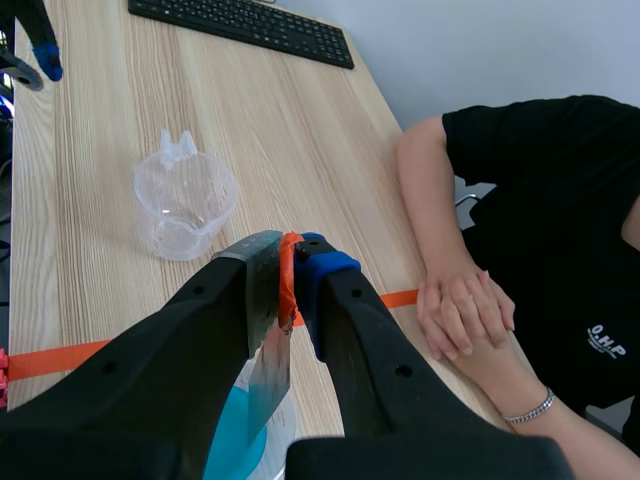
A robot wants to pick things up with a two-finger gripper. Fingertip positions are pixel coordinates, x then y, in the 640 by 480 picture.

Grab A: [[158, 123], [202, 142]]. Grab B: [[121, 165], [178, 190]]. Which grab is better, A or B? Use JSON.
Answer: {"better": "B", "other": "misses"}

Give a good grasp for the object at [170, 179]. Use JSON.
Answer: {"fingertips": [[114, 173], [167, 202]]}

